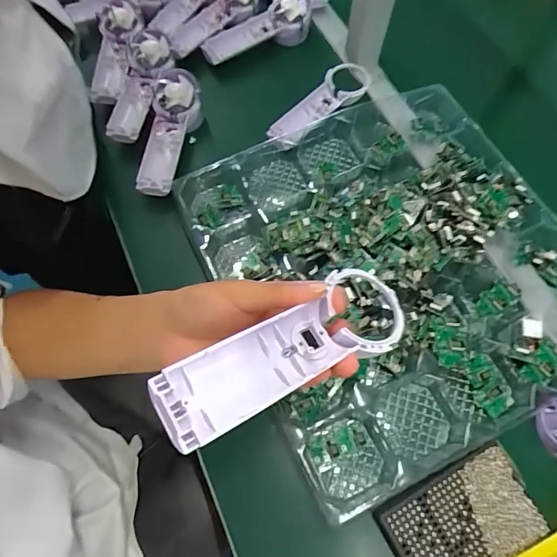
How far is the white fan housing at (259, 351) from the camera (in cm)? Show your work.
Opposite edges: (156, 414), (395, 292)
Real size ≈ 16.1 cm
Size in the image = √((395 − 156)² + (414 − 292)²) = 268 px
Focal length ≈ 410 px
Distance = focal length × real size / size in the image = 410 × 16.1 / 268 = 24.6 cm
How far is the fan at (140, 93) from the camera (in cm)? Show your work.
Opposite edges: (157, 30), (127, 143)
Real size ≈ 15.7 cm
Size in the image = √((157 − 127)² + (143 − 30)²) = 117 px
Distance = focal length × real size / size in the image = 410 × 15.7 / 117 = 55.0 cm
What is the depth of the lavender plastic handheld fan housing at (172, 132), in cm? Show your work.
Opposite edges: (185, 69), (160, 196)
Real size ≈ 16.4 cm
Size in the image = √((185 − 160)² + (196 − 69)²) = 129 px
Distance = focal length × real size / size in the image = 410 × 16.4 / 129 = 52.1 cm
